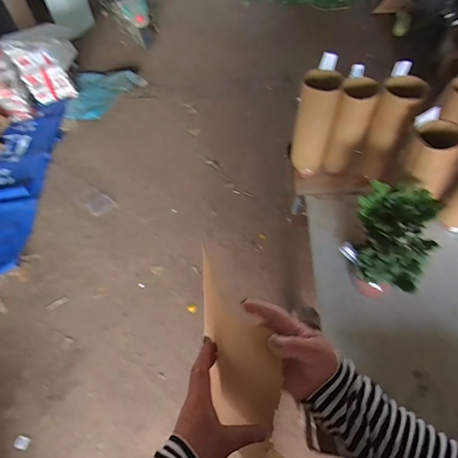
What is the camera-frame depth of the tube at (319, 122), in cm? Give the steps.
Edge pixels: (324, 70), (305, 175)
Physical span across the view ≈ 39.6 cm
Span in the image = √((324 − 305)² + (175 − 70)²) = 107 px
Focal length ≈ 320 px
Depth = focal length × physical span ÷ span in the image = 320 × 39.6 ÷ 107 = 118.4 cm
